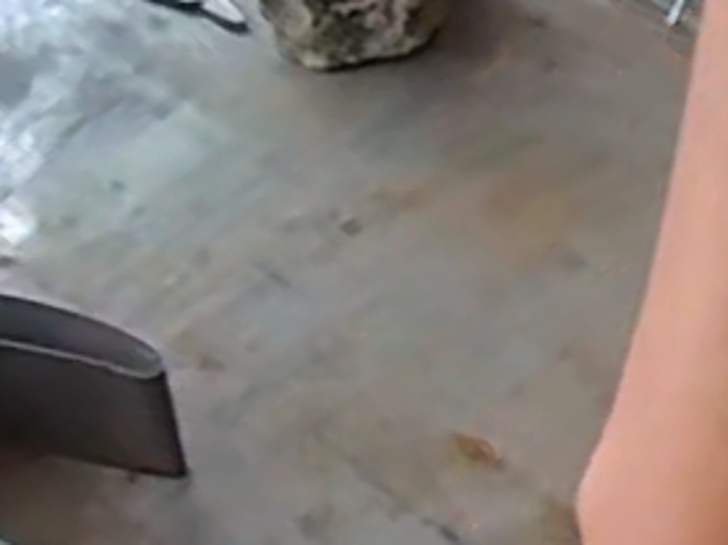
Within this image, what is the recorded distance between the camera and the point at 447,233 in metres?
0.669

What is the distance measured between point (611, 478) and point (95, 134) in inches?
16.97

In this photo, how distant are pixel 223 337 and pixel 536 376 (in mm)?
120

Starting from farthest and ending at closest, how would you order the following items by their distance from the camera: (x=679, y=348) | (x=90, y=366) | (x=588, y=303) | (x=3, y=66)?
(x=3, y=66) → (x=588, y=303) → (x=90, y=366) → (x=679, y=348)

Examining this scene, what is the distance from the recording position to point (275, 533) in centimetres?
56.4

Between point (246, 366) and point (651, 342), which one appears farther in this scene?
point (246, 366)

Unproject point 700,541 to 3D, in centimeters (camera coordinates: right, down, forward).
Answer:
(6.5, 5.2, 32.0)

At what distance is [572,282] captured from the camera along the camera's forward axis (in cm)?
63.9

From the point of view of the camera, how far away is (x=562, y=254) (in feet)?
2.134

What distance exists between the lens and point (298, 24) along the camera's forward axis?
732mm

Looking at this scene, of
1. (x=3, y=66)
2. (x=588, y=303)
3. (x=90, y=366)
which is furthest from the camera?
(x=3, y=66)

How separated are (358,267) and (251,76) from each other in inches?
5.51

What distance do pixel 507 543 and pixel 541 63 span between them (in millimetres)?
261

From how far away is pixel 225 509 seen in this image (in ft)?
1.872

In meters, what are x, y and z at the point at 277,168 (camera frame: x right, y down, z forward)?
(-0.036, -0.044, 0.699)

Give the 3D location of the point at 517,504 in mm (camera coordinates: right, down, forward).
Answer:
(52, 79, 562)

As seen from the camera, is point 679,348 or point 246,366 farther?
point 246,366

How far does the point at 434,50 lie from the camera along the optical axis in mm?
747

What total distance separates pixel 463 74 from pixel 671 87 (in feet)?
0.308

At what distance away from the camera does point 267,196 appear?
68.8 cm

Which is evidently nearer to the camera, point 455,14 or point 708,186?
point 708,186

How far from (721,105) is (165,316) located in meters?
0.332

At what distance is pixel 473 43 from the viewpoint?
76.0cm
